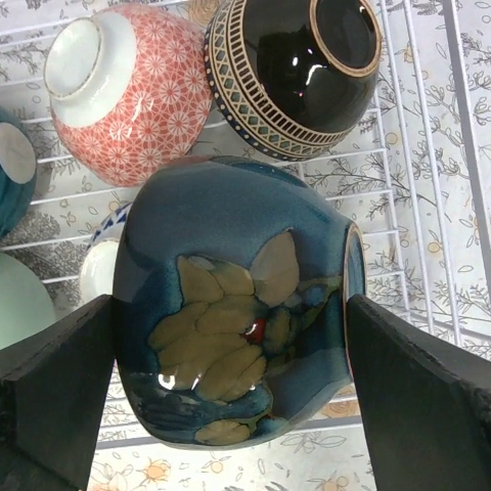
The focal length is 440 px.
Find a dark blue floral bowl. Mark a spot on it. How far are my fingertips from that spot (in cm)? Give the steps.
Where the fingertips would meet: at (232, 305), depth ≈ 14.9 cm
Dark blue floral bowl: at (240, 273), depth ≈ 13.4 cm
Ahead = object depth - fingertip depth = 13.4 - 14.9 = -1.5 cm
Right of the fingertips ≈ 0.3 cm
Down from the fingertips ≈ -1.1 cm
Total distance = √(ahead² + right² + down²) = √((-1.5)² + 0.3² + (-1.1)²) = 1.9 cm
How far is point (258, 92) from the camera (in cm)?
23.7
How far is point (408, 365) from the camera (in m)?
0.094
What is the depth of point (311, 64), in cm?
22.7
